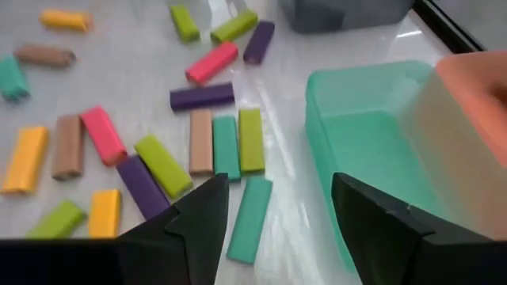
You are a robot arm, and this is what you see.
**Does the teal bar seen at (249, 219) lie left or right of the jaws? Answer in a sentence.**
In the photo, the teal bar seen at (249, 219) is found to the left of the gripper.

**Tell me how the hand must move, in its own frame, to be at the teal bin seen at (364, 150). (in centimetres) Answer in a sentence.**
The TCP reaches the teal bin seen at (364, 150) after a tool-frame translation of 11.2cm to the right, 5.1cm down and 16.6cm forward.

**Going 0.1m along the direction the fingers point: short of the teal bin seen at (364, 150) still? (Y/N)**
Y

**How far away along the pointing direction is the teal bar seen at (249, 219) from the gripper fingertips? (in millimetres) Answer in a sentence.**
Ignoring sideways offset, the teal bar seen at (249, 219) is ahead of the fingertips along the approach axis by 98mm.

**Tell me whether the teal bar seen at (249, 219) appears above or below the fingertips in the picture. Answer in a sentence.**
In the picture, the teal bar seen at (249, 219) is below the fingertips.

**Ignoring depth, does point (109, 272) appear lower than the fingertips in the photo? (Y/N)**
Y.

